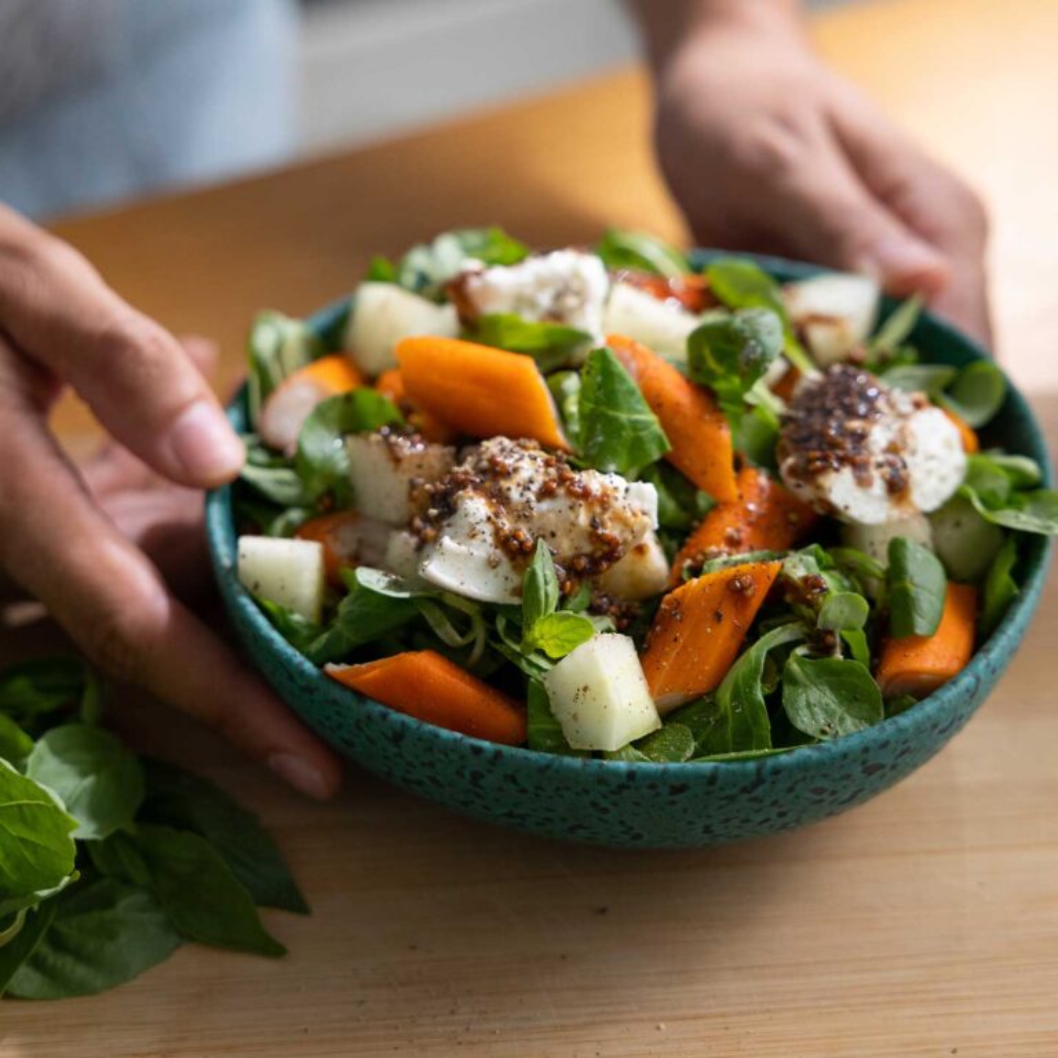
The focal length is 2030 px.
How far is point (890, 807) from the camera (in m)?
0.530
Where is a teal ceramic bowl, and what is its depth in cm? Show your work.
Position in the image: (641, 784)
Endpoints: (324, 736), (1006, 667)
Span in the image = √((1006 − 324)² + (736 − 667)²) = 685 px
Real span ≈ 15.9 cm
Depth = focal length × real span / span in the image = 2030 × 15.9 / 685 = 47.1 cm
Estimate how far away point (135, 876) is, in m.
0.509
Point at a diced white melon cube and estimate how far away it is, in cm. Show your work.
Position in the image: (601, 695)
Endpoints: (588, 639), (616, 748)
Span in the image = √((616 − 588)² + (748 − 639)²) = 113 px
Real span ≈ 2.6 cm
Depth = focal length × real span / span in the image = 2030 × 2.6 / 113 = 46.7 cm
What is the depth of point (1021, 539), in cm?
52.0
